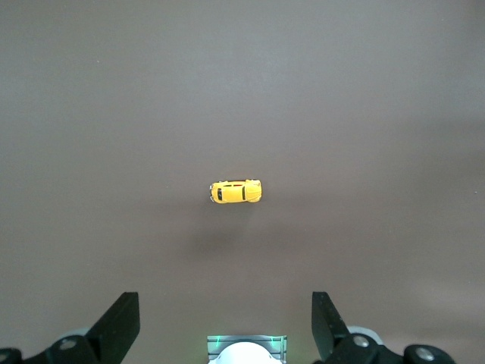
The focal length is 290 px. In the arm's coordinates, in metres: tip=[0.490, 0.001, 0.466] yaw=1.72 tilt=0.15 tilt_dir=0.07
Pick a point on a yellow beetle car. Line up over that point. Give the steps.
Yellow beetle car: at (224, 191)
Where the gripper would land: (242, 160)
Offset right in the image ≈ -0.037 m
Offset up in the image ≈ -0.057 m
Image right, in the arm's axes = (cos(yaw), sin(yaw)) = (cos(1.72), sin(1.72)) = (-0.149, 0.989)
Image up, in the arm's axes = (-sin(yaw), cos(yaw)) = (-0.989, -0.149)
Move = offset right * image right + offset up * image up = -0.037 * (-0.149, 0.989) + (-0.057) * (-0.989, -0.149) = (0.062, -0.028) m
Target = tip + move = (0.490, 0.001) + (0.062, -0.028) = (0.552, -0.027) m
Distance to move = sqrt(0.062^2 + (-0.028)^2) = 0.068 m
Already lined up (within 0.02 m)? 0.068 >= 0.02, so no
